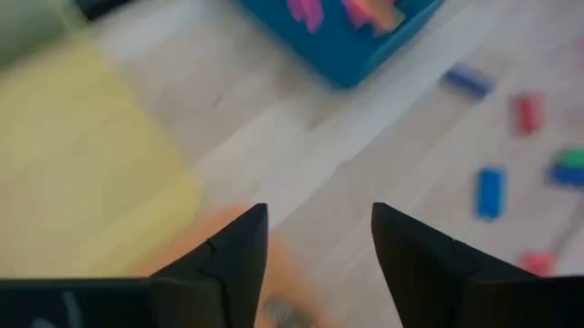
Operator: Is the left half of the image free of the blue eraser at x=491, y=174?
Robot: yes
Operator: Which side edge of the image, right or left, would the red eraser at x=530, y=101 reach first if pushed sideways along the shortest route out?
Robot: right
